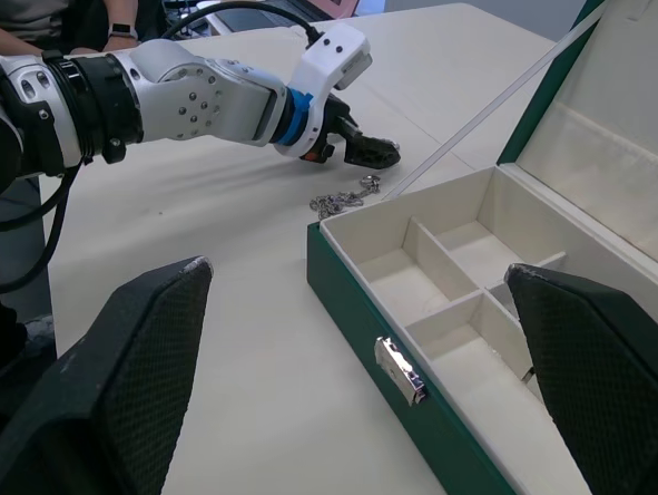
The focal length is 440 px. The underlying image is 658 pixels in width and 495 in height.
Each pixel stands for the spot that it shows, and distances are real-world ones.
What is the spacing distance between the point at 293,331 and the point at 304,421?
0.063 metres

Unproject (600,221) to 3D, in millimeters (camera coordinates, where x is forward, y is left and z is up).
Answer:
(306, -192, 18)

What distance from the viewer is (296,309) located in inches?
12.31

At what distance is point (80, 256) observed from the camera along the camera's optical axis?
0.337m

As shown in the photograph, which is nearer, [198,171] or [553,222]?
[553,222]

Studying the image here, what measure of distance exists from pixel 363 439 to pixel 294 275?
131 millimetres

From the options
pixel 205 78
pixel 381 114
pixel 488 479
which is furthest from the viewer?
pixel 381 114

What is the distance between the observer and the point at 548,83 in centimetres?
31.3

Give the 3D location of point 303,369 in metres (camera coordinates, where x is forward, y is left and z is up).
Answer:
(0.279, 0.016, -0.077)

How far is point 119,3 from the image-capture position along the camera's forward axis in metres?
0.917

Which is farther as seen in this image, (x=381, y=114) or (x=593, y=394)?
(x=381, y=114)

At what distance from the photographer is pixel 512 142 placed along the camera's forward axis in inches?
13.40

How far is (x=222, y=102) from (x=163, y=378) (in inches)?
10.89

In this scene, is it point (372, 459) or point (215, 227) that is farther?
point (215, 227)

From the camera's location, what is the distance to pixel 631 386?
0.064 m

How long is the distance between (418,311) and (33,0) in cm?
119.2

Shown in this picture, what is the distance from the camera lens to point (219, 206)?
1.275 feet

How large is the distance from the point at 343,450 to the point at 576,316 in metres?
0.199

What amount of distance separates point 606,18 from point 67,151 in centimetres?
35.4

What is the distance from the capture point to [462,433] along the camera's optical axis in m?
0.199

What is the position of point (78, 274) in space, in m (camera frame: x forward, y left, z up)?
(0.324, 0.187, -0.020)

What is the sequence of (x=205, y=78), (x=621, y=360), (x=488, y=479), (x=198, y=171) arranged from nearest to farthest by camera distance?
(x=621, y=360) → (x=488, y=479) → (x=205, y=78) → (x=198, y=171)

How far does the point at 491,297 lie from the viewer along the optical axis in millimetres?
280
